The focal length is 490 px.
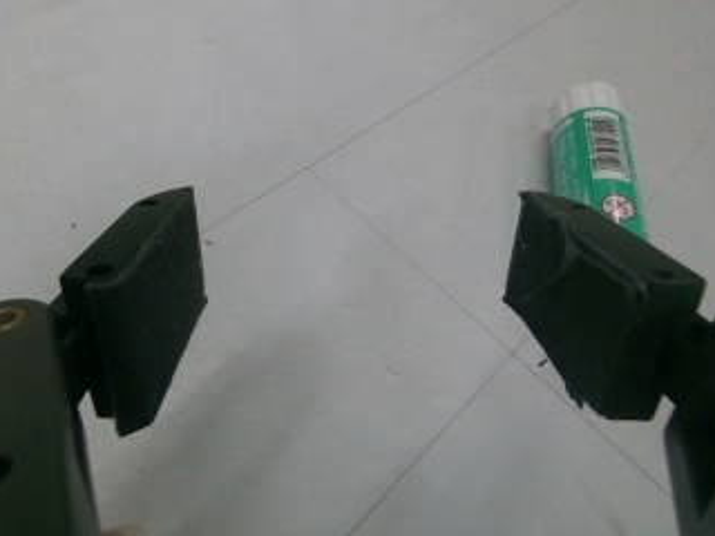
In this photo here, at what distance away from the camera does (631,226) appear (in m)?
0.15

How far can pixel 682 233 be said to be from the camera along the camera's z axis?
184 mm

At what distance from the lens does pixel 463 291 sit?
0.16 m

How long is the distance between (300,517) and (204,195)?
4.04 inches

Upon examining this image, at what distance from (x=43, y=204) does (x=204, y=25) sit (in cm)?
10.8

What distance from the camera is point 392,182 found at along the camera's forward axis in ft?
0.58

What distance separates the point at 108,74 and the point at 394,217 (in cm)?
12.5

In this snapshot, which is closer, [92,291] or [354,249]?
[92,291]

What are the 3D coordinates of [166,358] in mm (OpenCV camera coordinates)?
(-36, 17, 90)

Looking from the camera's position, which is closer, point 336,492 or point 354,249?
point 336,492

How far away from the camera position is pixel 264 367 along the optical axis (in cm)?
13.3

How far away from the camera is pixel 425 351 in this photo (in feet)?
0.47

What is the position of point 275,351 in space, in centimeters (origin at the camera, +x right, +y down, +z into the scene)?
(-2.3, 2.4, 13.6)

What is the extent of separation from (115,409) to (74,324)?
0.02 metres

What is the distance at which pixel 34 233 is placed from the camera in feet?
0.47

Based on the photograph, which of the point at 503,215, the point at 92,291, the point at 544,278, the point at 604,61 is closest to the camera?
the point at 92,291

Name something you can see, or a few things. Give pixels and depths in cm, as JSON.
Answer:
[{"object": "glue stick", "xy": [597, 155], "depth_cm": 16.7}]

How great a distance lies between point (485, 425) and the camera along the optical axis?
0.445 ft
